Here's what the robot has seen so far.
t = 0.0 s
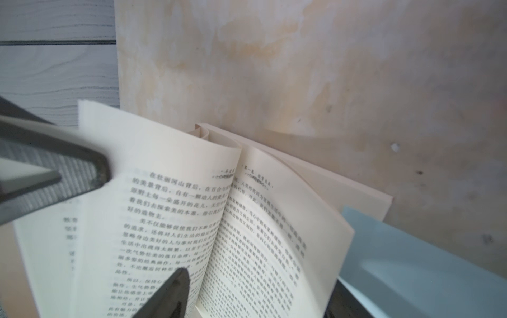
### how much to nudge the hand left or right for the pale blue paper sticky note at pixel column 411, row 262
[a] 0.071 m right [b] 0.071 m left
a

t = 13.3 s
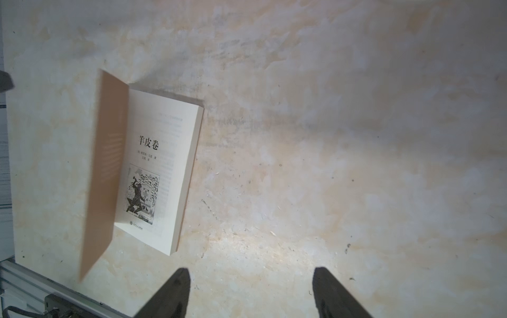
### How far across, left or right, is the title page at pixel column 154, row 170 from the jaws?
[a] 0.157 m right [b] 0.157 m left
b

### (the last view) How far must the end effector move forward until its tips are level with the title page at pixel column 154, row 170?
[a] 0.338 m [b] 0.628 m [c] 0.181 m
c

